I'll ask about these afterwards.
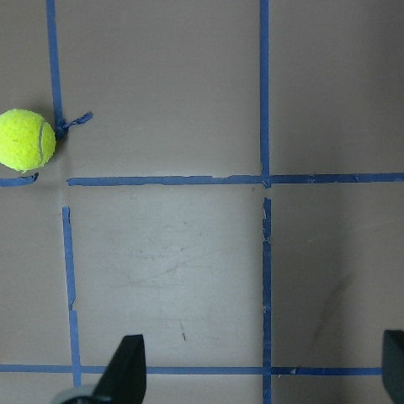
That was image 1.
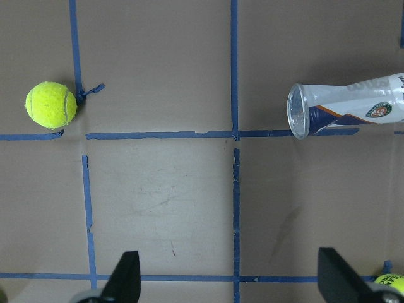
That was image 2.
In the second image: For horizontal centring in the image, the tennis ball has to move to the right.
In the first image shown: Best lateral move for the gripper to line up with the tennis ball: left.
